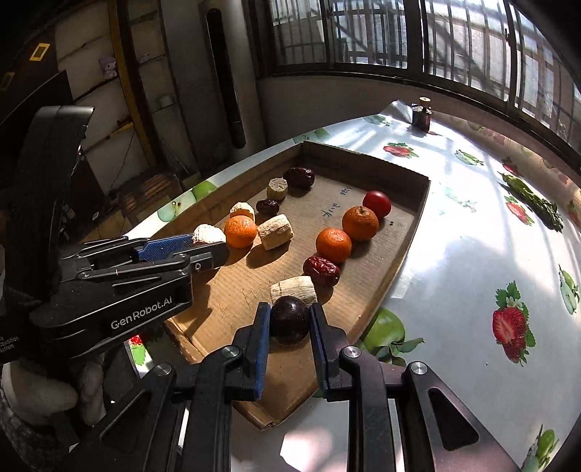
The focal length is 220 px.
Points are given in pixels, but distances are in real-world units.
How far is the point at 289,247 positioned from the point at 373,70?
152.2 cm

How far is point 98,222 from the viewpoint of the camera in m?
1.13

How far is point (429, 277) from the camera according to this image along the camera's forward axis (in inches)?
6.94

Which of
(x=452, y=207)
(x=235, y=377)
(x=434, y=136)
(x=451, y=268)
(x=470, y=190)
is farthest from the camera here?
(x=434, y=136)

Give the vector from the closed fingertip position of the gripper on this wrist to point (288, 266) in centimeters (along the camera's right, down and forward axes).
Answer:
(0.0, -2.3, 7.1)

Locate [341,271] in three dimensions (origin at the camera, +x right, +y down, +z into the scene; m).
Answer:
(0.048, 0.018, 0.191)

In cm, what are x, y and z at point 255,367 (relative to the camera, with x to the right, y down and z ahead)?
(-1.1, 4.2, 7.3)

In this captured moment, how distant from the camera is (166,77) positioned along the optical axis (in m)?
1.17

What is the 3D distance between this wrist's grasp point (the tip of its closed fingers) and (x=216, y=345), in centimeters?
7.2

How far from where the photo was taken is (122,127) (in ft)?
4.02

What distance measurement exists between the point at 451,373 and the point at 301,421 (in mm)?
117

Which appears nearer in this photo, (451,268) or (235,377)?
(235,377)

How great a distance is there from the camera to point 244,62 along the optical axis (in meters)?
1.30

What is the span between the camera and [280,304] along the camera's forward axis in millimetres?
114

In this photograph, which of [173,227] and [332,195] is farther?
[332,195]

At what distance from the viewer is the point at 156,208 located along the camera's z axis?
3.311 feet

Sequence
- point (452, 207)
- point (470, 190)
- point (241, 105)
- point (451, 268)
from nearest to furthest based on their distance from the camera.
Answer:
point (451, 268), point (452, 207), point (470, 190), point (241, 105)

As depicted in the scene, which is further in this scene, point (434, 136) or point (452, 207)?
point (434, 136)

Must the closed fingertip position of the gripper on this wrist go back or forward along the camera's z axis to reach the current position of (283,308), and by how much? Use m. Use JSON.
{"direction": "back", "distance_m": 0.018}

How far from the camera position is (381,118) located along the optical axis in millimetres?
502

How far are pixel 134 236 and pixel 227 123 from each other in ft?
5.82

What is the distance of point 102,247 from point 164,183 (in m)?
1.11

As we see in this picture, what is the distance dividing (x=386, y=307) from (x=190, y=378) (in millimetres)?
153

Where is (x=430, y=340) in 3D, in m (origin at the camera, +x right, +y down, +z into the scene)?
(0.113, 0.070, 0.138)

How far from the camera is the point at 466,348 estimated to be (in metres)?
0.12

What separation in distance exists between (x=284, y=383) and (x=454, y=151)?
56.3 centimetres

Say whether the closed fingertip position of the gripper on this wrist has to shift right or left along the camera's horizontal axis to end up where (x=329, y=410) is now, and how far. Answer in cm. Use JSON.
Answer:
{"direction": "right", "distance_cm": 2.7}
